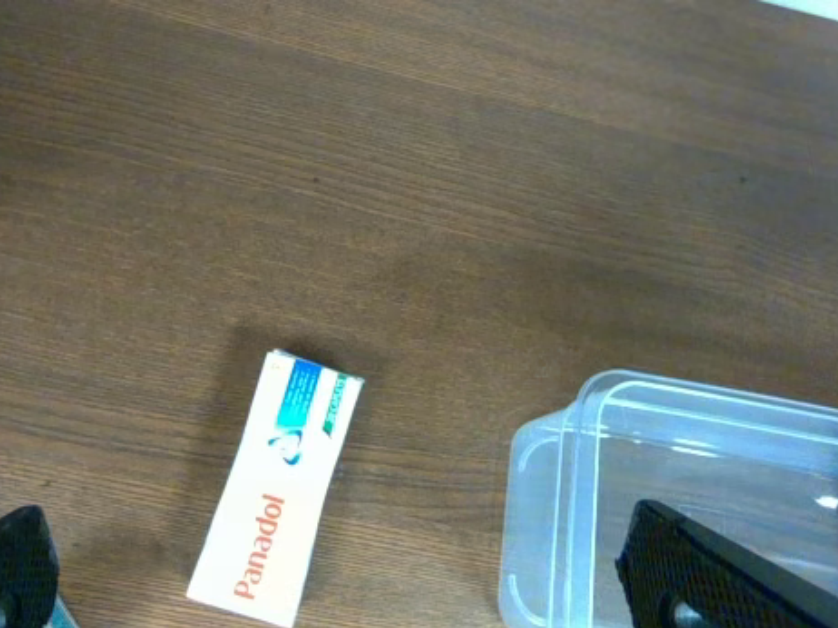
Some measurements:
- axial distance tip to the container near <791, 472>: 21 cm
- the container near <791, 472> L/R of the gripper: right
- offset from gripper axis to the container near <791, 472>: 27 cm right, 16 cm down
